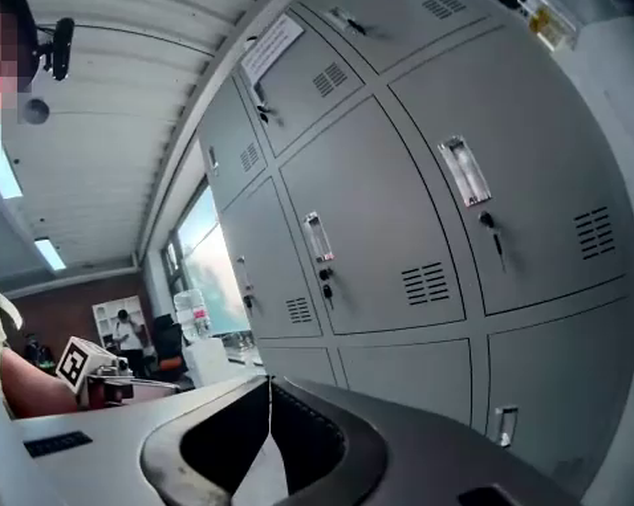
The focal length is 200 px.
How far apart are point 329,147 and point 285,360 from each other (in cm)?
55.2

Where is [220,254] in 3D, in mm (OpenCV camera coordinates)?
(-882, 6, 1713)

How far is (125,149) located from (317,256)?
2.538m

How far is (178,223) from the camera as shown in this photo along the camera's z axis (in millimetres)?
2148

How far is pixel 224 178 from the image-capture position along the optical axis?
508 mm

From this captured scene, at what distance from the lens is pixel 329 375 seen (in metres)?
0.456

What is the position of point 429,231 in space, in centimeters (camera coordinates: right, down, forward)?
(17.1, -3.5, 29.8)

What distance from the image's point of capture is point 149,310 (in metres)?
2.511

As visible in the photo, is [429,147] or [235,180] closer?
[429,147]

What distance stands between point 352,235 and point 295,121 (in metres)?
0.253

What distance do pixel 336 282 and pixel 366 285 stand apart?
0.203 ft

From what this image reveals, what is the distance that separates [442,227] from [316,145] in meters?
0.256

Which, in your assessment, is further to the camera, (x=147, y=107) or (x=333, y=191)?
(x=147, y=107)

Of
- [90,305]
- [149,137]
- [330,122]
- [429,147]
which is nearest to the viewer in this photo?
[429,147]

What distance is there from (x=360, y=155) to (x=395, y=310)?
0.271m

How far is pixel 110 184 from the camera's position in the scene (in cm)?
169.0

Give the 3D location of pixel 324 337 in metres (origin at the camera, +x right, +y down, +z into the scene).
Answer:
(0.021, 0.194, 0.442)

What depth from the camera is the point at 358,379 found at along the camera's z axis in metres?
0.412

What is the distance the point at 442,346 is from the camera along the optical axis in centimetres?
30.9

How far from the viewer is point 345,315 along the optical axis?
0.403 m

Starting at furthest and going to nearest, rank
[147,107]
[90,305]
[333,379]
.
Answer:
[90,305], [147,107], [333,379]

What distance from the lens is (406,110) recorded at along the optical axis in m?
0.275

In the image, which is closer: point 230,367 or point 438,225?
point 438,225
